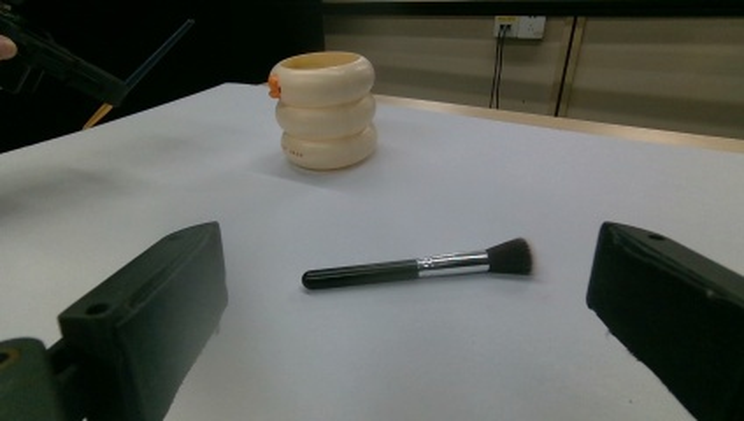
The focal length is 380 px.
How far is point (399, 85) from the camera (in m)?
1.733
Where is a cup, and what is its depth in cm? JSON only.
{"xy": [321, 83], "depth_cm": 33.3}
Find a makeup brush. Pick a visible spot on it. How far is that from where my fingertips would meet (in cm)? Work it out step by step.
Where the fingertips would meet: pixel (401, 238), depth ≈ 11.2 cm
Makeup brush: pixel (507, 258), depth ≈ 24.2 cm
Ahead = object depth − fingertip depth = 24.2 − 11.2 = 13.0 cm
Right of the fingertips ≈ 7.9 cm
Down from the fingertips ≈ 2.3 cm
Straight-line distance = √(ahead² + right² + down²) = √(13.0² + 7.9² + 2.3²) = 15.4 cm
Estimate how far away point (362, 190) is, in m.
0.350
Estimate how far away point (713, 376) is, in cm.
6.4
